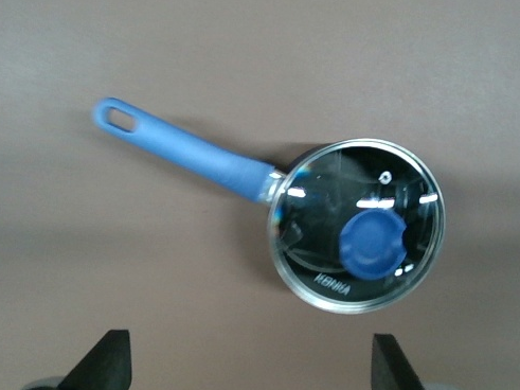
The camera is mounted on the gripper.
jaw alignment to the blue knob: right 3.5 in; up 0.4 in
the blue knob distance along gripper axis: 7.2 in
